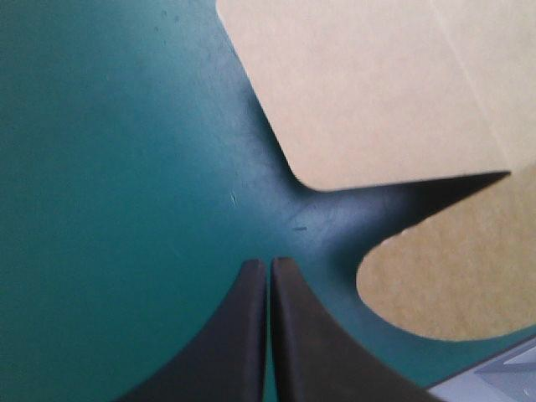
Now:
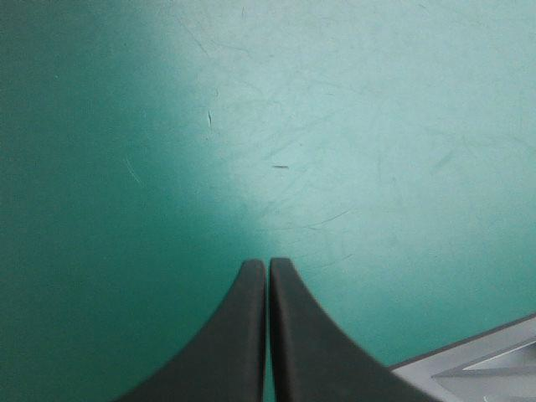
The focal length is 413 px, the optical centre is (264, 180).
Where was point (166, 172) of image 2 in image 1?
[204, 247]
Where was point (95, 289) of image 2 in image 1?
[161, 352]
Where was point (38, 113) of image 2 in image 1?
[96, 213]
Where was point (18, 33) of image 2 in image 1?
[71, 150]
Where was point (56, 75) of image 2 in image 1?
[106, 180]
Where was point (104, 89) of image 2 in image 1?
[145, 185]
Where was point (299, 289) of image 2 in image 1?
on the gripper
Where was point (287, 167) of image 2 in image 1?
[305, 228]
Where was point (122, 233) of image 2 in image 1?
[176, 302]
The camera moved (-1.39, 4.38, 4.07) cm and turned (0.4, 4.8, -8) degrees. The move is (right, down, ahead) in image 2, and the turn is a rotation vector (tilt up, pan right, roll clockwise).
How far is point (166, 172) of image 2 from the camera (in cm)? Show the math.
Same point in image 1: (204, 247)
Lens distortion: small
Corrected for the turn = (204, 247) rotated by (-0.4, -4.8, 8) degrees = (159, 239)
Parallax in y = 239 - 172 = 67 px
Pixels from centre = 239 - 180 = 59 px
Depth = (focal length * move down - pixels from centre * move ahead) / parallax = (413 * 4.38 - 59 * 4.07) / 67 = (1808.94 - 240.13) / 67 = 1568.81 / 67 = 23.4 cm
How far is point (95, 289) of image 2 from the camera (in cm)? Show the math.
Same point in image 1: (161, 352)
Lens distortion: small
Corrected for the turn = (161, 352) rotated by (-0.4, -4.8, 8) degrees = (99, 341)
Parallax in y = 341 - 289 = 52 px
Pixels from centre = 341 - 180 = 161 px
Depth = (focal length * move down - pixels from centre * move ahead) / parallax = (413 * 4.38 - 161 * 4.07) / 52 = (1808.94 - 655.27) / 52 = 1153.67 / 52 = 22.2 cm
